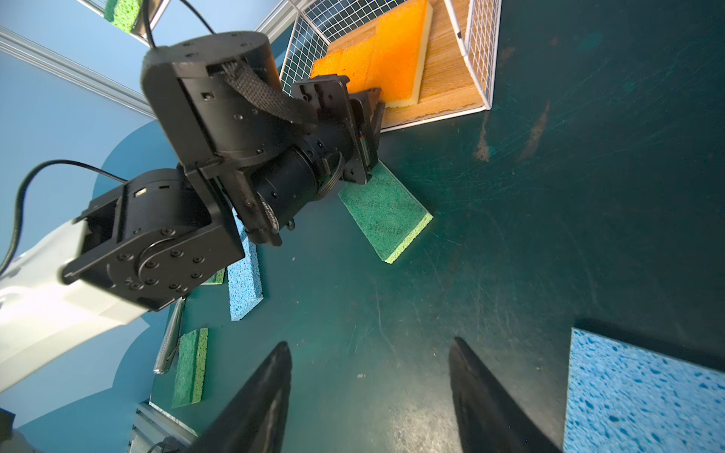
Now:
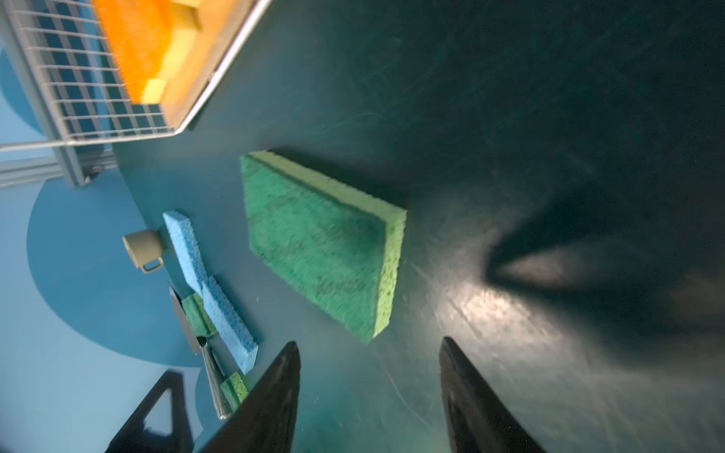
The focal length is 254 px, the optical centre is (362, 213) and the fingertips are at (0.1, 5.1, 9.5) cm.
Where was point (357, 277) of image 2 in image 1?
[400, 227]
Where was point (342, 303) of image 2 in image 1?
[382, 237]
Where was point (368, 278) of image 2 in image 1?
[405, 229]
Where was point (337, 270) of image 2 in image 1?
[391, 221]
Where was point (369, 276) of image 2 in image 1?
[406, 229]
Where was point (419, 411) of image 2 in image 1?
[388, 334]
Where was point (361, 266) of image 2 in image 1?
[405, 224]
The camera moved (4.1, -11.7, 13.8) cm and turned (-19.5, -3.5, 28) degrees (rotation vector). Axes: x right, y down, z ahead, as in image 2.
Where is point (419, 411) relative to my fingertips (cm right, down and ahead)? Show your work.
In image 1: (388, 334)
Lens distortion: small
Without the rotation = (388, 334) rotated by (19.5, 3.5, -28) degrees = (431, 216)
Parallax in y = 216 - 411 = -195 px
Pixels from centre = 216 - 213 = 3 px
Depth = (focal length * move down - pixels from centre * move ahead) / parallax = (254 * (-11.7) - 3 * 13.8) / (-195) = (-2971.8 - 41.4) / (-195) = -3013.2 / (-195) = 15.5 cm
Right of the camera: about 3.4 cm
Down from the camera: about 11.3 cm
From the fingertips = (right, down, depth) - fingertips = (3.4, 11.3, 15.5) - (0.1, 5.1, 9.5) = (3.3, 6.2, 6.0) cm
Between the fingers? no
